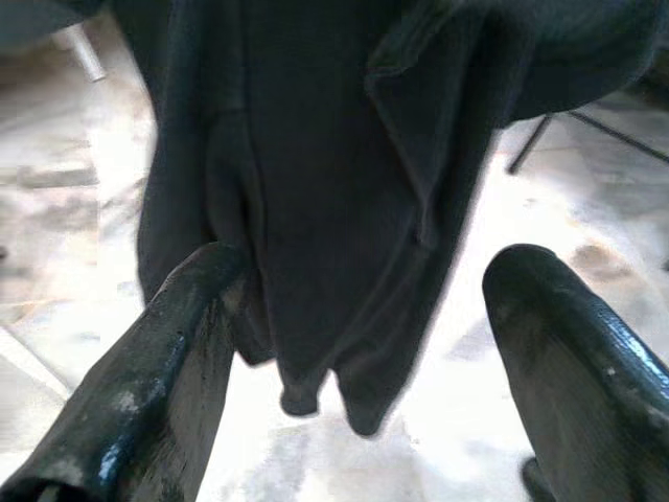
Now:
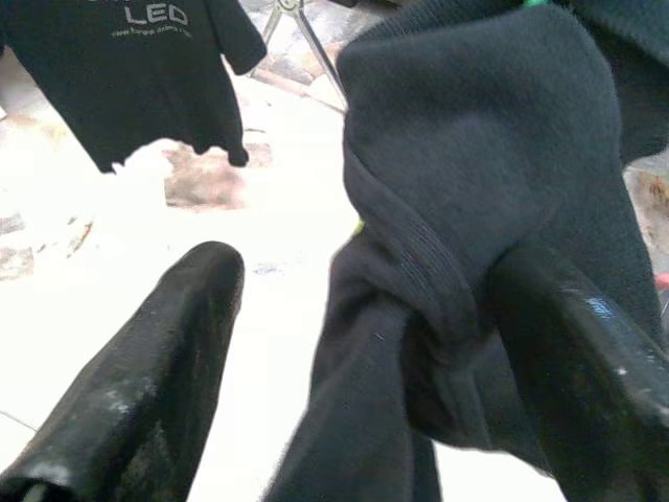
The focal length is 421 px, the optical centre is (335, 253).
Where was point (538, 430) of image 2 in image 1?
on the gripper
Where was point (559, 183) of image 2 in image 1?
out of view
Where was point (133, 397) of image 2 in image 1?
on the gripper
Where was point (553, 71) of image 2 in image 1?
out of view
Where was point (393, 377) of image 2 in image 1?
moved
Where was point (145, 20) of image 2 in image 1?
out of view
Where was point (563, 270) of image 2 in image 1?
on the gripper
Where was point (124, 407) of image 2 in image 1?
on the gripper
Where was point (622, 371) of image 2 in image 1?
on the gripper
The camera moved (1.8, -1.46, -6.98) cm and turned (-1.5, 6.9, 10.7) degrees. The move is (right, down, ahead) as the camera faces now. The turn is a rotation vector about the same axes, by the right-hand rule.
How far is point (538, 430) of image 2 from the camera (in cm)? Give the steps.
Same point in image 1: it moves with the camera, so can't triangulate
Depth by eye ≈ 7.7 cm
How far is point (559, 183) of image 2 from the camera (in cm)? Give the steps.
Same point in image 1: out of view, so can't triangulate
Depth by eye ≈ 9.1 cm
